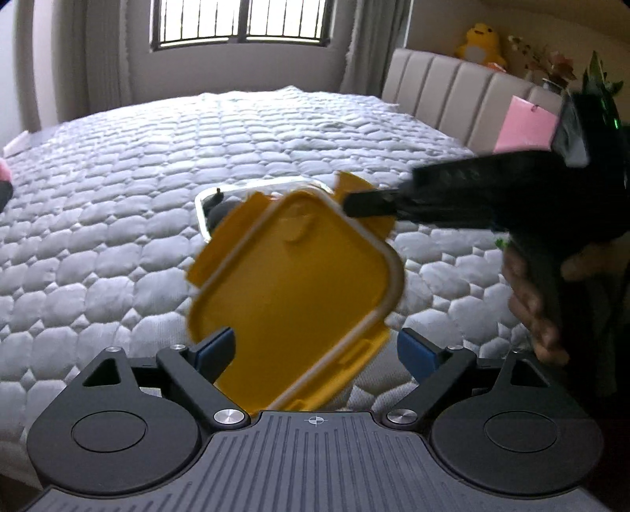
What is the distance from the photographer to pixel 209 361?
11.0 cm

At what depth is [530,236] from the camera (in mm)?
131

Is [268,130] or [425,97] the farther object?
[425,97]

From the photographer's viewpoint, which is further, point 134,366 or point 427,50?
point 427,50

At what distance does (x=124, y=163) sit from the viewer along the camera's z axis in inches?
22.13

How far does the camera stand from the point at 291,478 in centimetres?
4.3

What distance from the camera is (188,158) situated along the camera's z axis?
1.930 feet

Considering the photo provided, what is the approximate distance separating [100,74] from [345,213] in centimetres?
226.3

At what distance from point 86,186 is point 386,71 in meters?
2.221

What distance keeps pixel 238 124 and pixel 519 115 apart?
2.662ft

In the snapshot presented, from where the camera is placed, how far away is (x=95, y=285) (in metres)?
0.294

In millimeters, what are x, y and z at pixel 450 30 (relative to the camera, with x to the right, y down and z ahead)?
(779, -1316, 1174)

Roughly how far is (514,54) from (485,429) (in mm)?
1836

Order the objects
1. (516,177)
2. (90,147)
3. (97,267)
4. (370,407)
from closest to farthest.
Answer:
(516,177) → (370,407) → (97,267) → (90,147)

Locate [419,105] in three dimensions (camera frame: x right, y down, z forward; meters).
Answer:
(0.487, -0.717, 1.181)

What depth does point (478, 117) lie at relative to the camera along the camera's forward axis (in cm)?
88.0

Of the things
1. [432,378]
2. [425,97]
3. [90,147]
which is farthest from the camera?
[425,97]

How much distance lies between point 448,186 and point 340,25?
2355 millimetres

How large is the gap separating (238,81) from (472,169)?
2.212 metres

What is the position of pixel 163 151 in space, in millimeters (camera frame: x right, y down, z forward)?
(-369, -264, 618)

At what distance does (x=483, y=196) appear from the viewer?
4.84 inches

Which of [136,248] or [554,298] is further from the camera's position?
[136,248]

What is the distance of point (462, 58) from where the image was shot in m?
1.246
